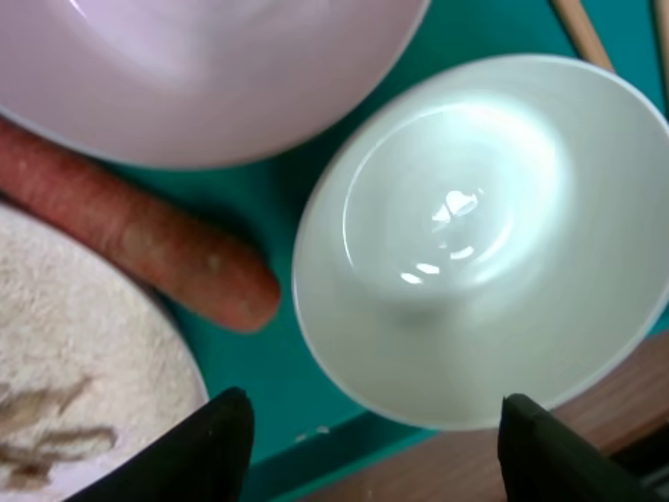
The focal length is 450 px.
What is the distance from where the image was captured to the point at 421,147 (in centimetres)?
15.2

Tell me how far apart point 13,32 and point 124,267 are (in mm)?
69

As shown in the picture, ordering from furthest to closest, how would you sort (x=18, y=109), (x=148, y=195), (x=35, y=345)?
(x=35, y=345) > (x=148, y=195) > (x=18, y=109)

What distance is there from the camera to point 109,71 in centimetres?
12.2

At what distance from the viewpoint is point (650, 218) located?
133mm

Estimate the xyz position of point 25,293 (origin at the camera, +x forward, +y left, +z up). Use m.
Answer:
(0.165, 0.105, -0.015)

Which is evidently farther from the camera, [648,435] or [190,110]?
[648,435]

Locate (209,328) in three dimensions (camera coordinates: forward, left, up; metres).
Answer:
(0.186, 0.049, -0.031)

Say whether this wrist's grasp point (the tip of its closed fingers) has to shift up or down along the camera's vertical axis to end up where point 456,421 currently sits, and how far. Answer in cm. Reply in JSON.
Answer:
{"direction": "down", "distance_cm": 2.4}

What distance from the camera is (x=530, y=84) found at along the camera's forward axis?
123 mm

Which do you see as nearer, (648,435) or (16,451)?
(16,451)

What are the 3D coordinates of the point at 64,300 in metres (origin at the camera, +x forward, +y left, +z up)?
(0.167, 0.094, -0.017)

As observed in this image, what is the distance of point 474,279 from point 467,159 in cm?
5.0

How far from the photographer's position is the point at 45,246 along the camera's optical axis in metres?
0.154

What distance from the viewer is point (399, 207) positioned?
16.1 cm

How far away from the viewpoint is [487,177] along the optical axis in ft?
0.522

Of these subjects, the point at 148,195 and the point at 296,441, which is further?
the point at 296,441

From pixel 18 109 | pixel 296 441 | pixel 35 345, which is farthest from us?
pixel 296 441

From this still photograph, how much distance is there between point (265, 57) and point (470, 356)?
12.4cm

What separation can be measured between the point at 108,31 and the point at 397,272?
4.60 inches

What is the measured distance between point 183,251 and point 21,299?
66 mm

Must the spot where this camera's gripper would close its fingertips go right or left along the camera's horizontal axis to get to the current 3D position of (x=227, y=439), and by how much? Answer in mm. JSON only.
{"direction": "left", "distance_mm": 27}

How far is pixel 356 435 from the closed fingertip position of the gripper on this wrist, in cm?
12.5

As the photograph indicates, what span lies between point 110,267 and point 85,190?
0.080 ft

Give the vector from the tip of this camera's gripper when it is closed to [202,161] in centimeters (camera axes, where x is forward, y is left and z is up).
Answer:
(1.6, 3.9, 5.5)

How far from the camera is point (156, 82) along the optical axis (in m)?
0.127

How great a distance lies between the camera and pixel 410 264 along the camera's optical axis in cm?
17.2
